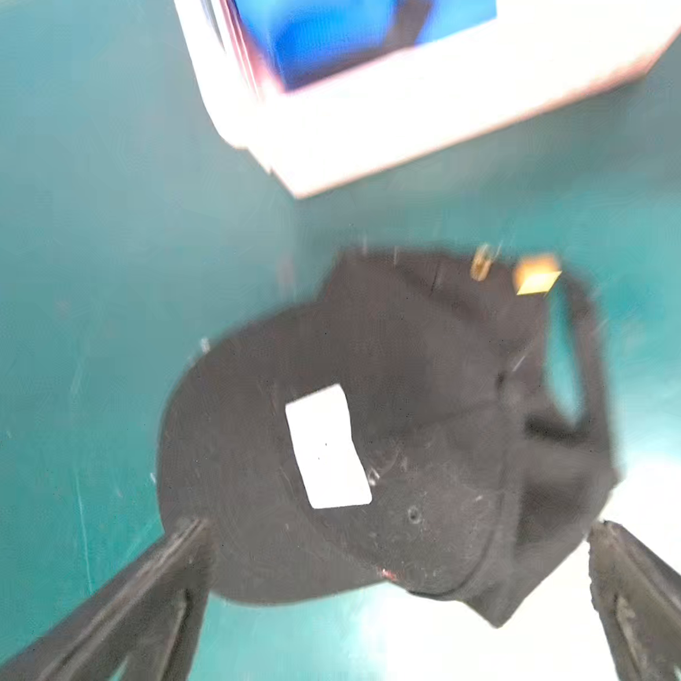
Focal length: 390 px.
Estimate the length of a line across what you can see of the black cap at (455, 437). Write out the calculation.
Actual size ≈ 27.5 cm
Edge pixels: (166, 411), (611, 452)
Size in the image = √((611 - 166)² + (452 - 411)²) = 447 px
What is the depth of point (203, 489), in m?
0.234
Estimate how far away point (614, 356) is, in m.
0.245
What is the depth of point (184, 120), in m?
0.287
